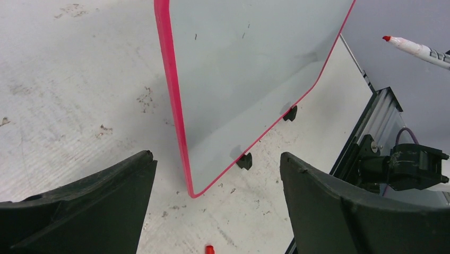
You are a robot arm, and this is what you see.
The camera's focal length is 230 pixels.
**Tell me whether the whiteboard located at (245, 48) is left or right of the end effector.**
The side of the gripper that the whiteboard located at (245, 48) is on is the right.

**Tell me whether the marker located at (438, 58) is left or right of the end effector.**
From the hand's current position, the marker located at (438, 58) is to the right.

**Estimate how much forward motion is left before the fingertips draw even with the whiteboard located at (245, 48).**
The whiteboard located at (245, 48) lies ahead of the gripper tips, along the gripper axis, by 8.9 centimetres.

**Along the approach direction, how far is the marker located at (438, 58) past the fingertips?**
To be level with the marker located at (438, 58), the gripper must still advance 8.5 centimetres.

